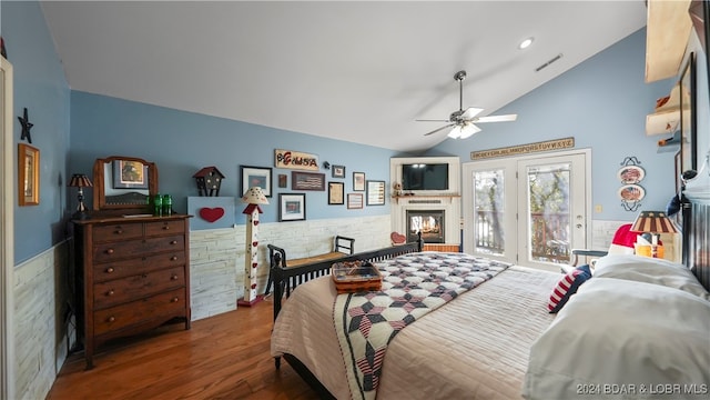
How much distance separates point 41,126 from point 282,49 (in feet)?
5.87

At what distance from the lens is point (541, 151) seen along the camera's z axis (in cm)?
385

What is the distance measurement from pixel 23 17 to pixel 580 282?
352cm

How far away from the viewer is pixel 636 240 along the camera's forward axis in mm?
2742

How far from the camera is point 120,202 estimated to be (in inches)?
95.0

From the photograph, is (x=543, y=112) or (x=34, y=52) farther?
(x=543, y=112)

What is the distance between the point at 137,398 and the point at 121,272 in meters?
0.99

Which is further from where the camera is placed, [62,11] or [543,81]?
[543,81]

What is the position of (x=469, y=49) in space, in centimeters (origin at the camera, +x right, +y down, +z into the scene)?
(126, -165, 278)

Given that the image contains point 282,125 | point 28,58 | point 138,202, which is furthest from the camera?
point 282,125

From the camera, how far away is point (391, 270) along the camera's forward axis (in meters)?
2.15

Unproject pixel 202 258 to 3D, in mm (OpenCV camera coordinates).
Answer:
(-1712, 654, 2850)

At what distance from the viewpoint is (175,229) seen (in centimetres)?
244

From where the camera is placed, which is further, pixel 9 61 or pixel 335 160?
pixel 335 160

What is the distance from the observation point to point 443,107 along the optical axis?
12.6 feet

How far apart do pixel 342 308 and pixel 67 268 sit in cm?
248

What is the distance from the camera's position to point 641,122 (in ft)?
10.1

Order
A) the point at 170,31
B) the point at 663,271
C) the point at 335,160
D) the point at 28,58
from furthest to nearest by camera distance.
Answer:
the point at 335,160
the point at 170,31
the point at 28,58
the point at 663,271

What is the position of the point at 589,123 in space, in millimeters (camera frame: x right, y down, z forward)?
(3190, -1033, 3453)

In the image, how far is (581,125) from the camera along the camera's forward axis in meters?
3.51

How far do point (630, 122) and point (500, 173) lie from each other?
1.57 metres

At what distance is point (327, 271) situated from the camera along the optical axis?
7.64 feet

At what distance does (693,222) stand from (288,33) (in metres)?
2.89
